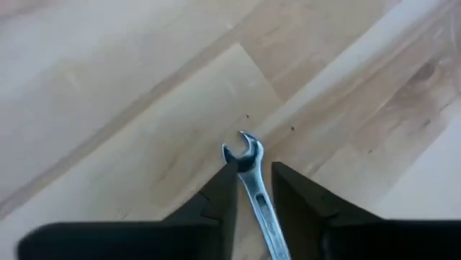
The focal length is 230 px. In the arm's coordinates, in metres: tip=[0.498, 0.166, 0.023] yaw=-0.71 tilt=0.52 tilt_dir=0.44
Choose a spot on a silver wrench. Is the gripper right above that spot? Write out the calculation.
Silver wrench: at (248, 159)
Spot straight below the gripper: (246, 169)
Error right in the image: about 0.001 m
Error up in the image: about 0.005 m
Image right, in the arm's axes = (cos(yaw), sin(yaw)) = (cos(-0.71), sin(-0.71)) = (0.758, -0.652)
Image up, in the arm's axes = (-sin(yaw), cos(yaw)) = (0.652, 0.758)
Move = error right * image right + error up * image up = 0.001 * (0.758, -0.652) + 0.005 * (0.652, 0.758) = (0.004, 0.003) m
Goal = tip + move = (0.498, 0.166) + (0.004, 0.003) = (0.502, 0.169) m
Length of the move = sqrt(0.004^2 + 0.003^2) = 0.005 m
Lined up (within 0.02 m)? 0.005 < 0.02, so yes
